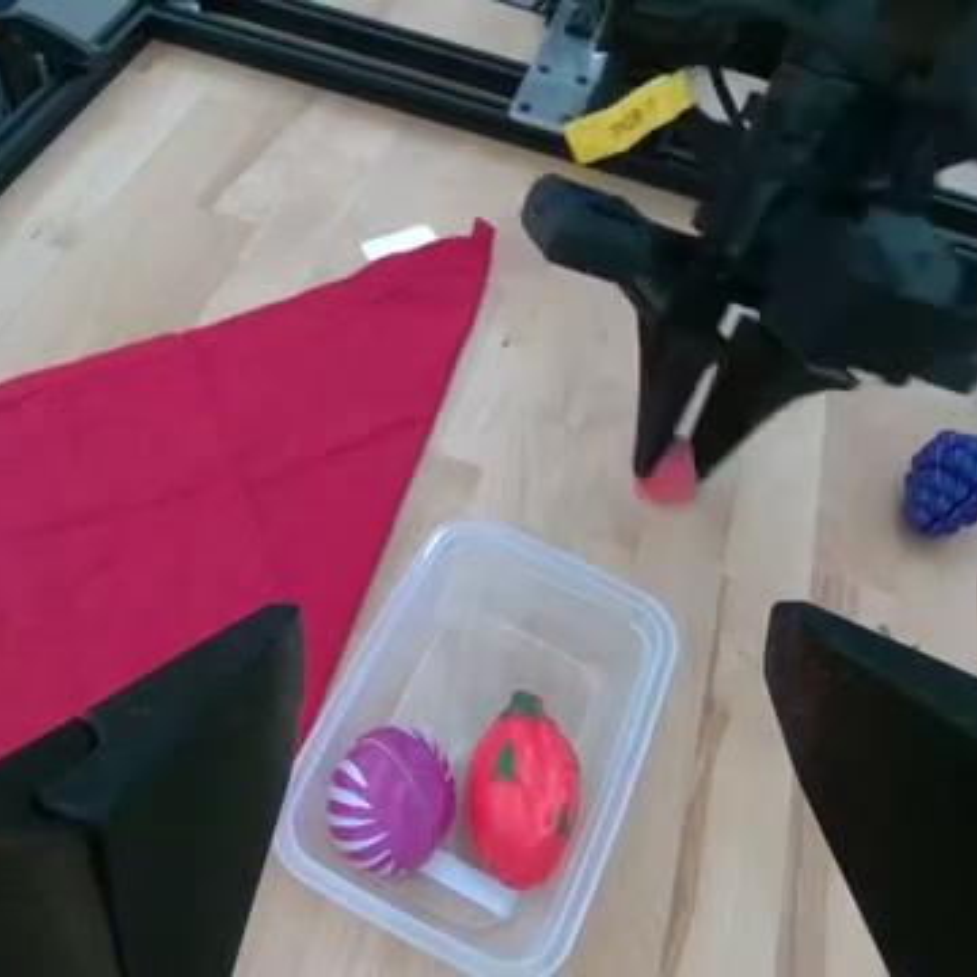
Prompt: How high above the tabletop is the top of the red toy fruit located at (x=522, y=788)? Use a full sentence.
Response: The top of the red toy fruit located at (x=522, y=788) is 4.7 centimetres above the tabletop.

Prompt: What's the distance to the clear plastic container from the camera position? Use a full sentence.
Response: Along the camera's viewing axis, the clear plastic container is 43.7 centimetres out.

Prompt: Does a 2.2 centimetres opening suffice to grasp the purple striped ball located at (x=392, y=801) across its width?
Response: nope

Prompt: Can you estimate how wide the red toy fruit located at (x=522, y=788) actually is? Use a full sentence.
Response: The width across the red toy fruit located at (x=522, y=788) works out to 4.3 centimetres.

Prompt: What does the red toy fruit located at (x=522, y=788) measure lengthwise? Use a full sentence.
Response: Based on the photo, the length of the red toy fruit located at (x=522, y=788) is estimated at 7.6 centimetres.

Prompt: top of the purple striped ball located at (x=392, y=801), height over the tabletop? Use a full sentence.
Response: Measured up from the tabletop, the highest point of the purple striped ball located at (x=392, y=801) is at 4.8 centimetres.

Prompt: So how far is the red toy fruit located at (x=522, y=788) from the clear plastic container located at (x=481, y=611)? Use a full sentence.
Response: The vector from the red toy fruit located at (x=522, y=788) to the clear plastic container located at (x=481, y=611) has a length of 10.8 centimetres.

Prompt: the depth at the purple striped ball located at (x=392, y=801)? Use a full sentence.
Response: The purple striped ball located at (x=392, y=801) appears at a camera distance of 33.9 centimetres.

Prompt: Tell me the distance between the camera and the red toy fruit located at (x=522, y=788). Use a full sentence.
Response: In this image, the depth of the red toy fruit located at (x=522, y=788) is roughly 34.8 centimetres.

